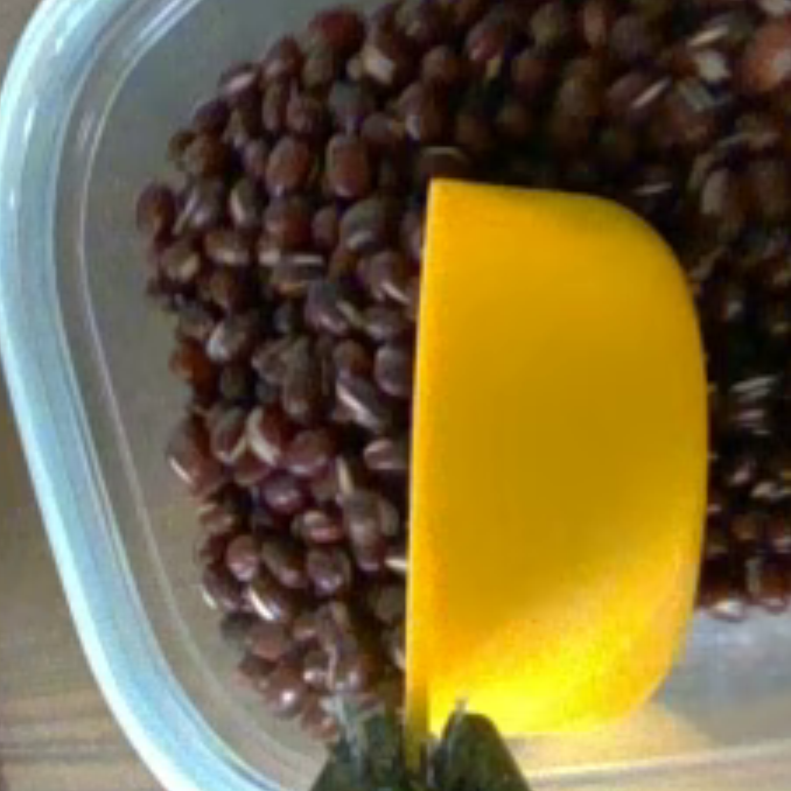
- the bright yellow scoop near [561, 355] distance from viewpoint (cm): 11
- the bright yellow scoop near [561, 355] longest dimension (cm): 5
